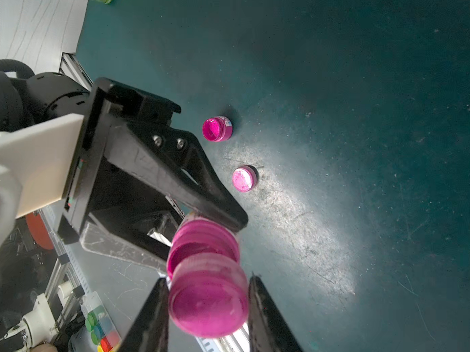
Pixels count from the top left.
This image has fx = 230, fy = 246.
From the lens, the small pink plastic paint jar at 207,297 is about 9 cm away.
The width across the small pink plastic paint jar at 207,297 works out to 3 cm.
